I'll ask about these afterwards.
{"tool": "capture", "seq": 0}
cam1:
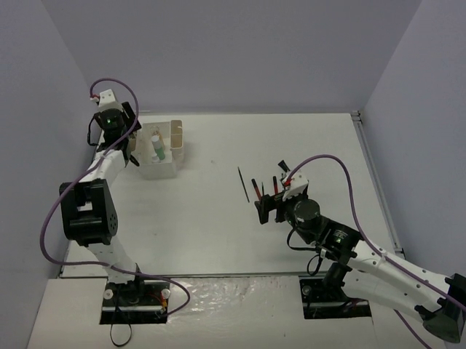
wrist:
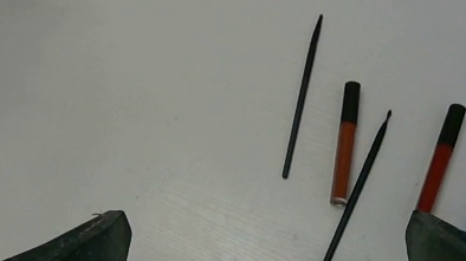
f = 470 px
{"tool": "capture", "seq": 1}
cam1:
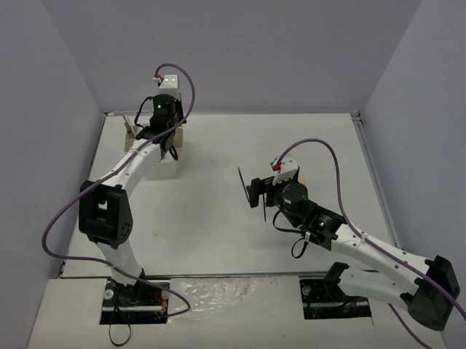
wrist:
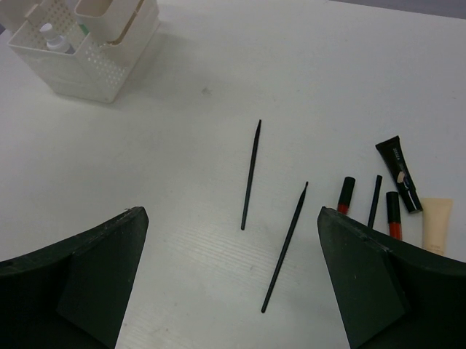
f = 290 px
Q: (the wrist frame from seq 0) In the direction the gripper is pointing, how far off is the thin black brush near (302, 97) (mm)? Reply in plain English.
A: The remaining forward travel before the fingers are even with the thin black brush near (302, 97) is 207 millimetres.
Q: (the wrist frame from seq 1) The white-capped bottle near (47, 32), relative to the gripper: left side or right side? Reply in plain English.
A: With the gripper as reference, the white-capped bottle near (47, 32) sits to the left.
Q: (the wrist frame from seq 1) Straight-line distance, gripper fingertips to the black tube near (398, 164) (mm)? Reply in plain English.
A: The separation between the fingertips and the black tube near (398, 164) measures 279 millimetres.
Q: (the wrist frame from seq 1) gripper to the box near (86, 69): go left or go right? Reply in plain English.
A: Relative to the end effector, the box near (86, 69) falls on the left.
